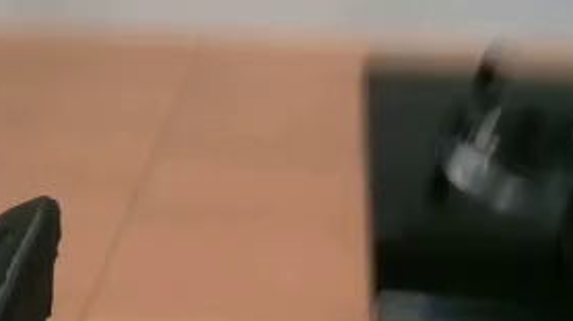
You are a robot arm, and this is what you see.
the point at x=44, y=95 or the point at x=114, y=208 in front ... point at x=114, y=208
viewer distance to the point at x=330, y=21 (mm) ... 838
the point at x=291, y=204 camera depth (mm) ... 533
